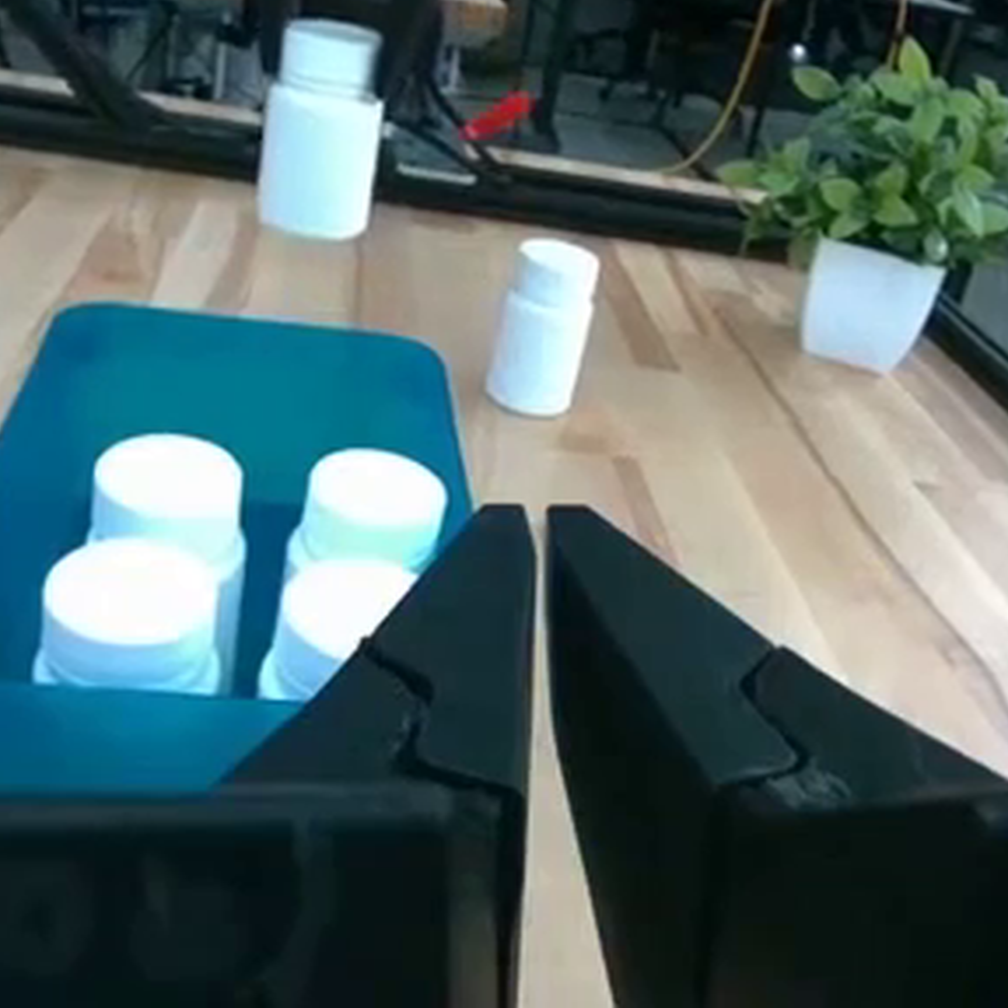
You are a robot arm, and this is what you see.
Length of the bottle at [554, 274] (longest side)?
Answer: Approximately 3.0 inches
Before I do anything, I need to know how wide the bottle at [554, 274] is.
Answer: Approximately 1.5 inches
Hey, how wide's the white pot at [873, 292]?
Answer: Approximately 2.4 inches
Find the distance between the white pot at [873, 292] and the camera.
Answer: Approximately 23.0 inches
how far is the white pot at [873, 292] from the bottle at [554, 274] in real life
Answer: Approximately 8.1 inches
